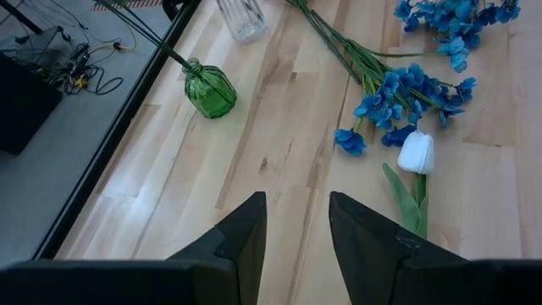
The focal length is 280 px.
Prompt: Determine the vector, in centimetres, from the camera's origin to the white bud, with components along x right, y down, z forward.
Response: (14.1, 0.1, 26.7)

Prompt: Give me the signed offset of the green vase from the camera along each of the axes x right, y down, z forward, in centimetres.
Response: (-8.6, -8.6, 38.5)

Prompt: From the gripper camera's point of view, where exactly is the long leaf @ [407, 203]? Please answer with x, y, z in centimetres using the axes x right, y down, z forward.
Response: (12.8, 4.7, 26.0)

